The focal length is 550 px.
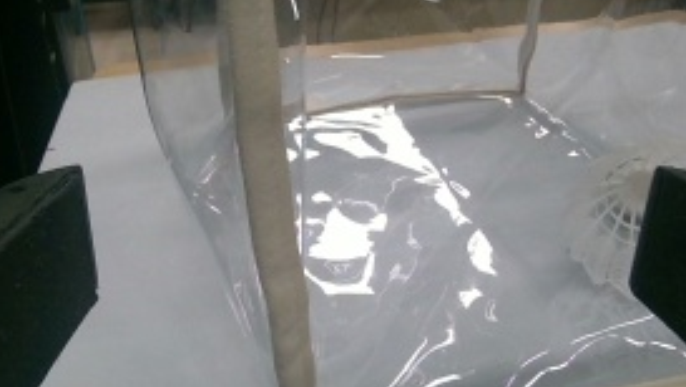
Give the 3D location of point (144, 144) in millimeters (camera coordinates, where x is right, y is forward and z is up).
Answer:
(-120, 321, 30)

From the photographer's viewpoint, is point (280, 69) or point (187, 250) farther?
point (187, 250)

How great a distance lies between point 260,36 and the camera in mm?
117

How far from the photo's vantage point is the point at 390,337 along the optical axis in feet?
0.655

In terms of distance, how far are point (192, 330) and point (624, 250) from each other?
0.183 meters

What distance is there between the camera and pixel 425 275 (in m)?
0.229

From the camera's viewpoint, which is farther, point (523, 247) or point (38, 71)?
point (38, 71)

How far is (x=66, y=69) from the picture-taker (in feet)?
4.722

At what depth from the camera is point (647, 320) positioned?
21.1 cm

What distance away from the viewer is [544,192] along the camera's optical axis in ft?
0.933

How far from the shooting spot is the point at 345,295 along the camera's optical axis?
0.712 ft

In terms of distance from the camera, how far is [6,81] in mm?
1135

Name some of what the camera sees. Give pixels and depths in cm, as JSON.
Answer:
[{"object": "shuttlecock", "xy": [624, 219], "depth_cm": 26.0}]

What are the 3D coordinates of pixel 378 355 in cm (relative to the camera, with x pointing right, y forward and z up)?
(1.2, 19.3, -5.6)

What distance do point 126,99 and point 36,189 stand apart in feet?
1.087

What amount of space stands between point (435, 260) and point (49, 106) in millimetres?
1380

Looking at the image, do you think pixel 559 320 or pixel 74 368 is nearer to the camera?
pixel 74 368

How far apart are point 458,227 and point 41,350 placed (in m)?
0.207
